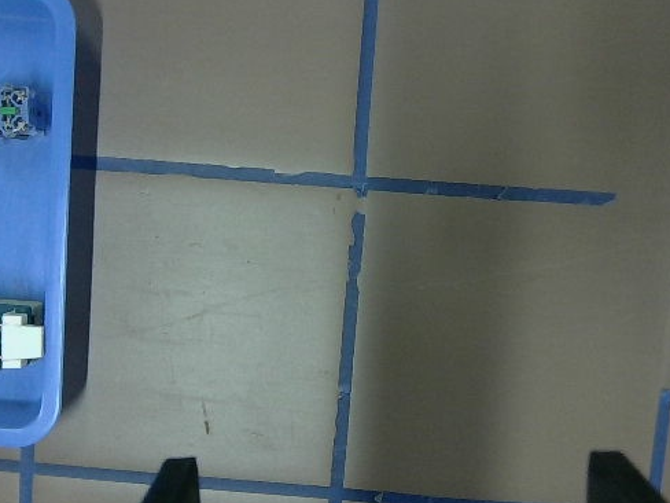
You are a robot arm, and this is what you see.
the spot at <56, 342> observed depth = 18 inches
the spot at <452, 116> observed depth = 18 inches
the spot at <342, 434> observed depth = 19 inches
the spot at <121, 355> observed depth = 19 inches
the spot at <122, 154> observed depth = 18 inches
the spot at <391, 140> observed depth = 18 inches
